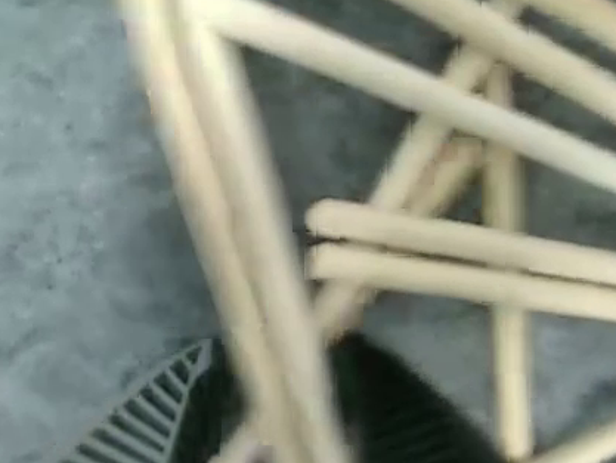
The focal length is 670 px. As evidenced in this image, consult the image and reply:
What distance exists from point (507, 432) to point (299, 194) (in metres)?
0.060

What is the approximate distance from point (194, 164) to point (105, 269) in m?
0.025

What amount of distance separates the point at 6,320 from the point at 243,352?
0.041 metres

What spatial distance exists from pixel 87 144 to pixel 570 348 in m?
0.090

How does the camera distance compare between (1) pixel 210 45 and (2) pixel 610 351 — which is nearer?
(1) pixel 210 45

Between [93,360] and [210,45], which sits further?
[93,360]

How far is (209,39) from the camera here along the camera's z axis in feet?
0.317

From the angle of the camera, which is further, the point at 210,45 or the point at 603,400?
the point at 603,400

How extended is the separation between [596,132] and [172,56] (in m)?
0.067

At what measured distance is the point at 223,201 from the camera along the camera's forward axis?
10.6 centimetres

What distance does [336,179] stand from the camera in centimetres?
10.8

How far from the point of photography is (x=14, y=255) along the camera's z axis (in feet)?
0.360

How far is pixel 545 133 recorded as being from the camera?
0.104 metres

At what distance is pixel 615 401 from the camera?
126 millimetres

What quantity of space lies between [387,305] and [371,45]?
0.044 meters

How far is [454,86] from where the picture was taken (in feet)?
0.334

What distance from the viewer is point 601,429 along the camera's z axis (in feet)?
0.414

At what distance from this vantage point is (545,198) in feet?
0.363

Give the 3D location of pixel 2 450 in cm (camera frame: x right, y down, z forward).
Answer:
(-5.7, 4.1, 12.4)

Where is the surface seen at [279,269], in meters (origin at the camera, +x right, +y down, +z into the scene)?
(-0.005, 0.006, 0.108)

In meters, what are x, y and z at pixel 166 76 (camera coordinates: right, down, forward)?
(-0.021, -0.023, 0.099)
